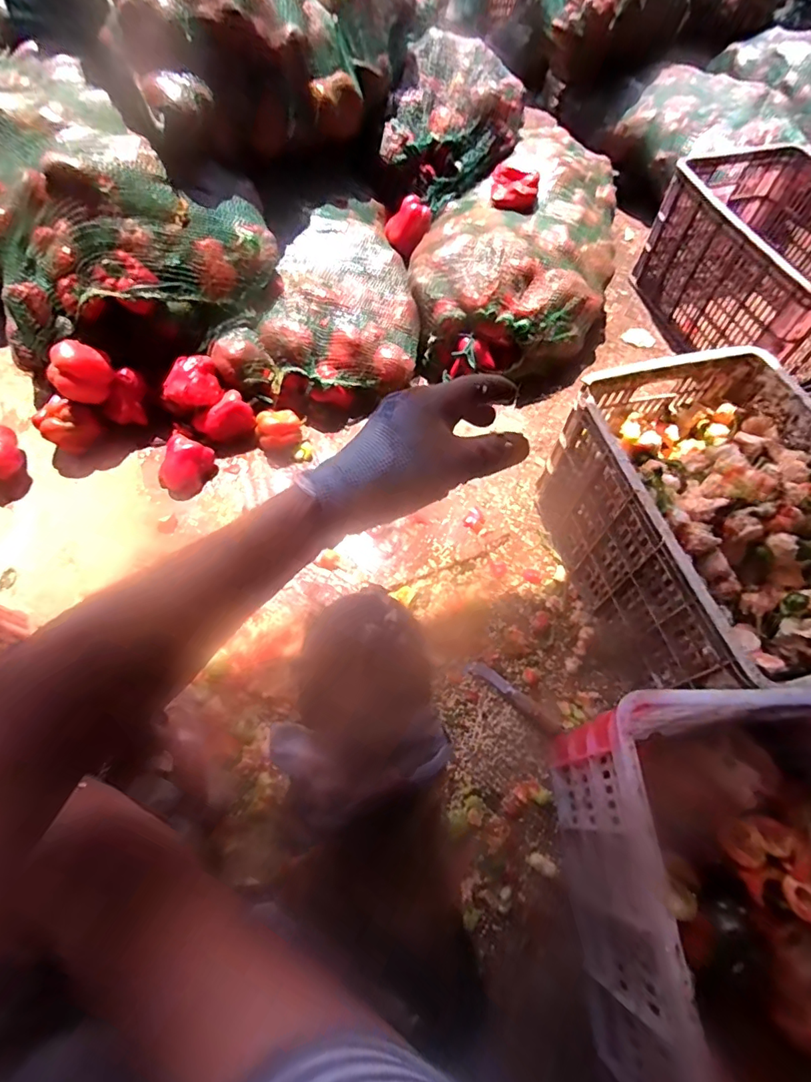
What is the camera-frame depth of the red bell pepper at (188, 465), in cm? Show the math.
Opposite edges: (199, 442), (171, 497)
Real size across the line of sight ~ 12.4 cm
Size in the image = sqrt((199 - 171)**2 + (497 - 442)**2) = 62 px
Focal length ~ 490 px
Distance = focal length * real size / size in the image = 490 * 12.4 / 62 = 98.0 cm
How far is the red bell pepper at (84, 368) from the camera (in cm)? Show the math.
Opposite edges: (45, 373), (115, 373)
Real size across the line of sight ~ 13.5 cm
Size in the image = 115 - 45 = 70 px
Distance = focal length * real size / size in the image = 490 * 13.5 / 70 = 94.5 cm
